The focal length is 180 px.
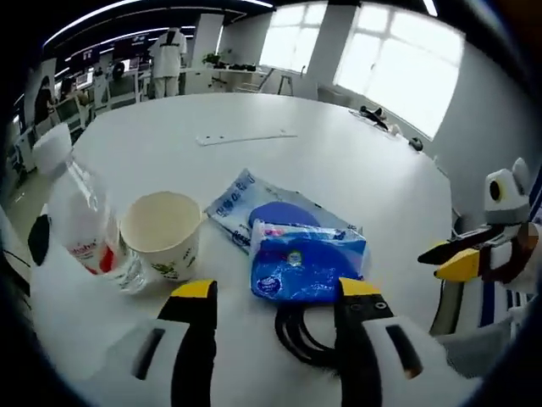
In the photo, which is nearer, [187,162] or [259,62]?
[187,162]

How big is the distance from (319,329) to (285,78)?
337.6cm

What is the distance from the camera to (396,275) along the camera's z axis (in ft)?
0.739

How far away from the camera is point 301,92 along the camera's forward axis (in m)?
1.314

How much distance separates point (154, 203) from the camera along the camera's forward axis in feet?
0.451

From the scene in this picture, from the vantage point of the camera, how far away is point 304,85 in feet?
4.330

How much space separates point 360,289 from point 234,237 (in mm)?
161

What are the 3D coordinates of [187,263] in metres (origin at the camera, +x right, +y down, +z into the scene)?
(-0.082, 0.056, 0.143)

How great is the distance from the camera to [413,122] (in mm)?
1599

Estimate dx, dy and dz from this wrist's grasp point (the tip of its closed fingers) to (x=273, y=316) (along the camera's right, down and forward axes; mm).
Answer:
(0, 70, 36)

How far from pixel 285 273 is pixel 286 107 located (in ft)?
2.621

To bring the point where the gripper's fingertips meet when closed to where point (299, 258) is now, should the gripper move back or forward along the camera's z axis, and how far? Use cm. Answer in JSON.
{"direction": "forward", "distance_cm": 6.2}

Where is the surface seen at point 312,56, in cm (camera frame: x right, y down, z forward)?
(64.4, -257.6, 232.9)

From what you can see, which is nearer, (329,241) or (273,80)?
(329,241)

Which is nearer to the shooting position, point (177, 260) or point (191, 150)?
point (177, 260)

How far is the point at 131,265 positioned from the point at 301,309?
17.6cm

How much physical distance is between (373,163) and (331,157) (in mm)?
188

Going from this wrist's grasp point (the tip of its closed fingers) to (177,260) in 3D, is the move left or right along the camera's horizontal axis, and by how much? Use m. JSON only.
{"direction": "left", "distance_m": 0.080}

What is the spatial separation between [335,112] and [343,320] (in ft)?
3.916

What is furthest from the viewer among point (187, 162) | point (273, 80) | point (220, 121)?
point (273, 80)

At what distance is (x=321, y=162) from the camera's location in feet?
1.393

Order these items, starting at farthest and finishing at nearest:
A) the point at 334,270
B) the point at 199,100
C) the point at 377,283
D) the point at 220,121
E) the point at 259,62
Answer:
1. the point at 259,62
2. the point at 199,100
3. the point at 220,121
4. the point at 377,283
5. the point at 334,270

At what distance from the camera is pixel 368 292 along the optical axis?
8.5 centimetres

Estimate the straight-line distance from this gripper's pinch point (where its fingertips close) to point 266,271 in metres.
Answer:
0.046

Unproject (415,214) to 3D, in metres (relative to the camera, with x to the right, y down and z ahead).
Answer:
(0.370, 0.034, 0.369)

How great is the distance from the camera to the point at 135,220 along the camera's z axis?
0.121 metres

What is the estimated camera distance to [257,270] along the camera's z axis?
16.5 cm
